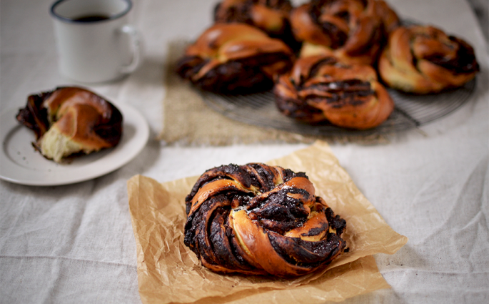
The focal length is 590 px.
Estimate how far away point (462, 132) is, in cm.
62.3
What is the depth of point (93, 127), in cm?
55.9
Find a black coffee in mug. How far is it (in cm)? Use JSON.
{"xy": [91, 18], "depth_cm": 67.9}
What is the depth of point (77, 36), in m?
0.645
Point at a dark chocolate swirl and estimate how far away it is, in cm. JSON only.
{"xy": [260, 222], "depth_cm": 46.1}
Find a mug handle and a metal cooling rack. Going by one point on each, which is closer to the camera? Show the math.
Mug handle: at (134, 48), depth ≈ 70.1 cm
Metal cooling rack: at (396, 120), depth ≈ 63.1 cm
Compare the depths: 63.1 < 70.1
Answer: metal cooling rack
